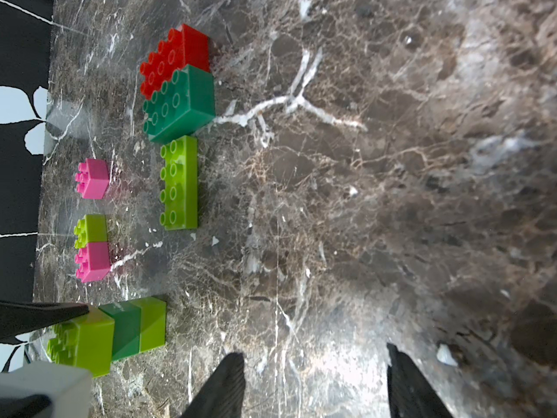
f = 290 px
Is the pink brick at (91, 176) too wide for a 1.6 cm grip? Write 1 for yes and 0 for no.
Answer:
1
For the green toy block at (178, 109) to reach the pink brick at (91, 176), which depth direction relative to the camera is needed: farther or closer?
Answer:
Farther
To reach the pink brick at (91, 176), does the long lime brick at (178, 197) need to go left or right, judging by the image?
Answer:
Left
